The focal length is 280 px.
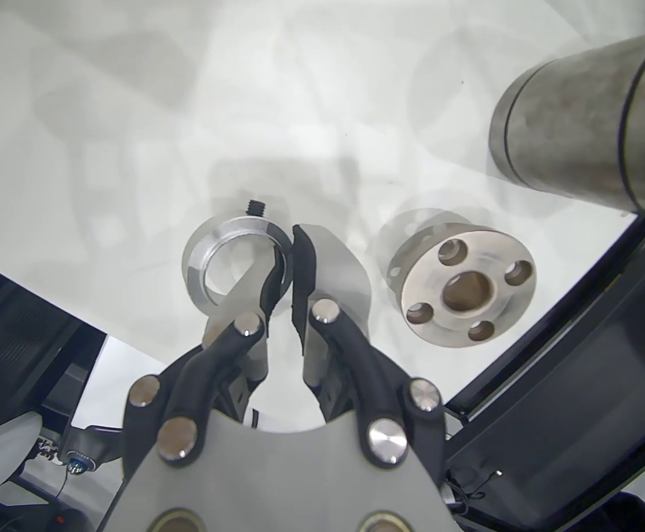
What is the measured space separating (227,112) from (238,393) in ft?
0.358

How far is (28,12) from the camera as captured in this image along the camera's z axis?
88 mm

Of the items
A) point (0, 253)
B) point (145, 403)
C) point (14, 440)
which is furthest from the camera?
point (14, 440)

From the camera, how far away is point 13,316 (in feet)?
1.360

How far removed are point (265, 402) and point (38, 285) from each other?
6.00 inches

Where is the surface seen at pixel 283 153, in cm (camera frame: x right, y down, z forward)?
(-1.8, -5.0, 11.8)

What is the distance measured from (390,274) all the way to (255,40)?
11.9 cm

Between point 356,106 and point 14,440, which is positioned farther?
point 14,440

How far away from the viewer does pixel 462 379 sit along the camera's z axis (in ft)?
0.557

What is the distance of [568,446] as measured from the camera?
489 mm

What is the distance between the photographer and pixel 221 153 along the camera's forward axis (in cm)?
11.7

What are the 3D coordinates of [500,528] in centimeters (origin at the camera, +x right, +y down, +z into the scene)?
(35.3, 51.7, 54.8)

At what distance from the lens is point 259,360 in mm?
88

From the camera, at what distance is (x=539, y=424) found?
1.514 feet

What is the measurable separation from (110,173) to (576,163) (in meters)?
0.181

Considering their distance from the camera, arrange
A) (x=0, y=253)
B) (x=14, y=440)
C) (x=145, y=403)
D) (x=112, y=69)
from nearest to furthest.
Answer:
1. (x=145, y=403)
2. (x=112, y=69)
3. (x=0, y=253)
4. (x=14, y=440)

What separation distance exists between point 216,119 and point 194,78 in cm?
1.8

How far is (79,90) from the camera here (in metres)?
0.103

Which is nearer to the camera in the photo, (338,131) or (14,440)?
(338,131)

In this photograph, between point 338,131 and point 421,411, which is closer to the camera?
point 421,411

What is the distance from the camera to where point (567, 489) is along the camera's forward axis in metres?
0.529

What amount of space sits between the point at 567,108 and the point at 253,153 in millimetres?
111

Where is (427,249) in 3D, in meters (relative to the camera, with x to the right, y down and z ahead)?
(0.042, -0.007, 0.116)
